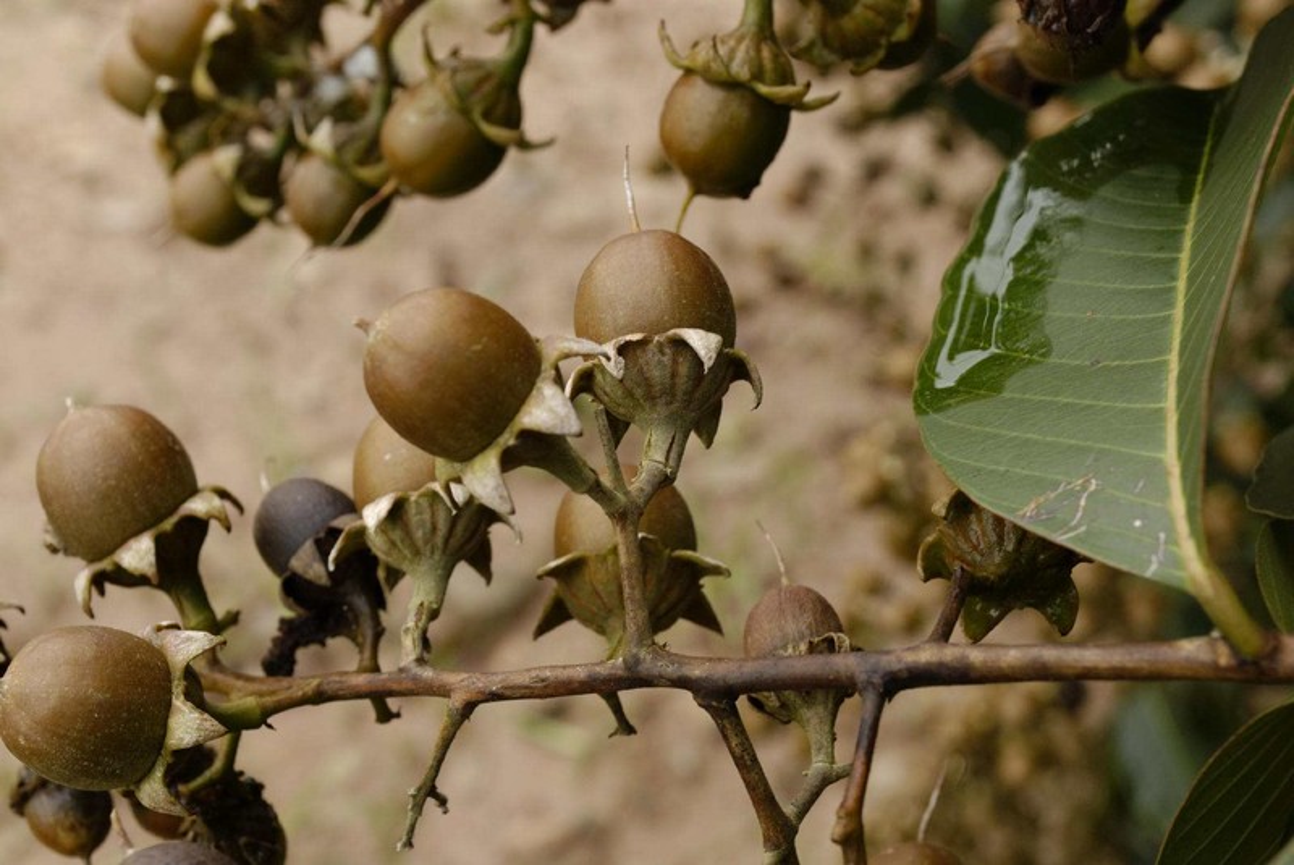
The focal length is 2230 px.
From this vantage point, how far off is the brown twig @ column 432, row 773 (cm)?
26.0 centimeters
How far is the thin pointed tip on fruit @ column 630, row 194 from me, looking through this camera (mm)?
282 millimeters
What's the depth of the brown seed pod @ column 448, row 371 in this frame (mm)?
257 millimeters
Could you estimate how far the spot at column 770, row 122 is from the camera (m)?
0.312 meters
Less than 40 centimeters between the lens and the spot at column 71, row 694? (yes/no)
yes
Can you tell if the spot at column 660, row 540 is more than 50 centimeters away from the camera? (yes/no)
no
